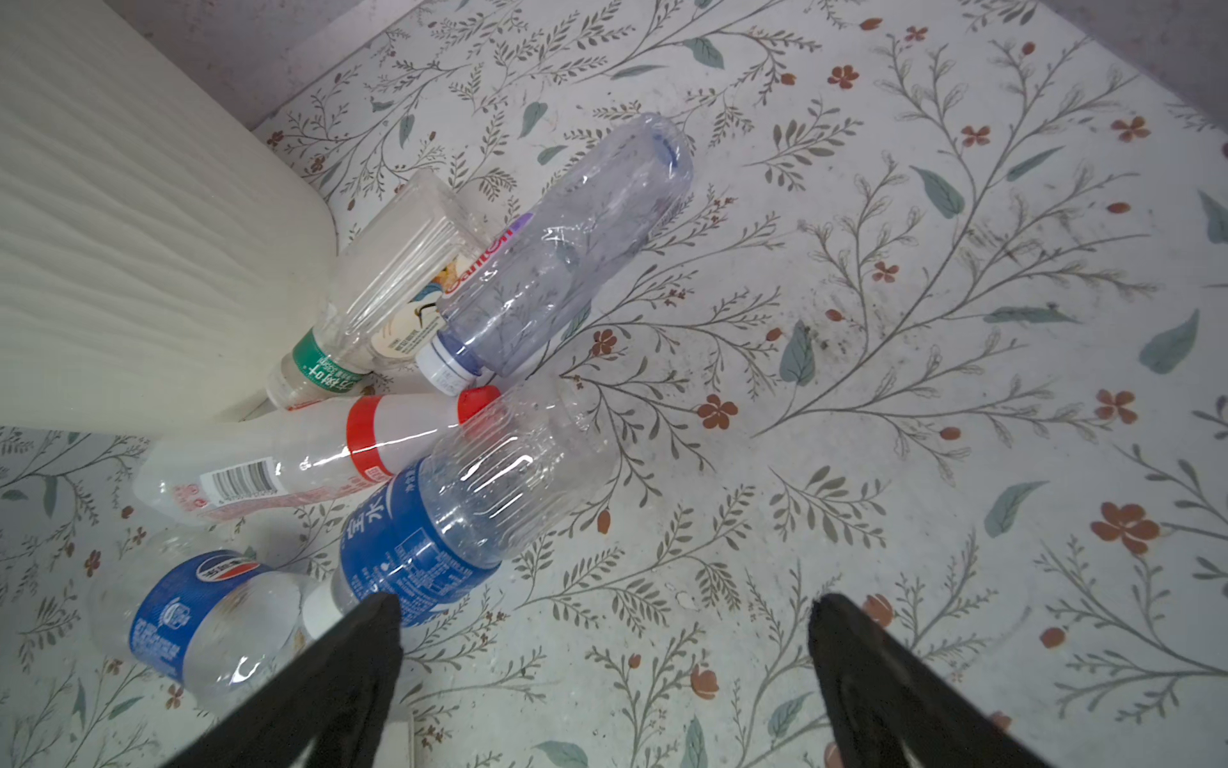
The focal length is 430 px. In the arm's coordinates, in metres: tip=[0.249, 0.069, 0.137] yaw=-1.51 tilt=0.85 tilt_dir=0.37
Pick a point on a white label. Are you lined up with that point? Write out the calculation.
White label: at (245, 481)
Where the gripper would land if lowered vertically: (689, 571)
Error right in the image ≈ -0.226 m
Error up in the image ≈ 0.041 m
Image right, in the arm's axes = (cos(yaw), sin(yaw)) = (cos(-1.51), sin(-1.51)) = (0.061, -0.998)
Image up, in the arm's axes = (-sin(yaw), cos(yaw)) = (0.998, 0.061)
Move = error right × image right + error up × image up = -0.226 × (0.061, -0.998) + 0.041 × (0.998, 0.061) = (0.027, 0.228) m
Goal = tip + move = (0.249, 0.069) + (0.027, 0.228) = (0.276, 0.297) m
Distance to move = √(0.027² + 0.228²) = 0.230 m
Lined up (within 0.02 m)? 0.230 ≥ 0.02, so no
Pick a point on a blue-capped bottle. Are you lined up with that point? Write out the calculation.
Blue-capped bottle: at (543, 270)
Where the gripper would land if lowered vertically: (689, 571)
Error right in the image ≈ -0.059 m
Error up in the image ≈ 0.137 m
Image right, in the arm's axes = (cos(yaw), sin(yaw)) = (cos(-1.51), sin(-1.51)) = (0.061, -0.998)
Image up, in the arm's axes = (-sin(yaw), cos(yaw)) = (0.998, 0.061)
Move = error right × image right + error up × image up = -0.059 × (0.061, -0.998) + 0.137 × (0.998, 0.061) = (0.133, 0.067) m
Goal = tip + move = (0.249, 0.069) + (0.133, 0.067) = (0.382, 0.136) m
Distance to move = √(0.133² + 0.067²) = 0.149 m
Lined up (within 0.02 m)? 0.149 ≥ 0.02, so no
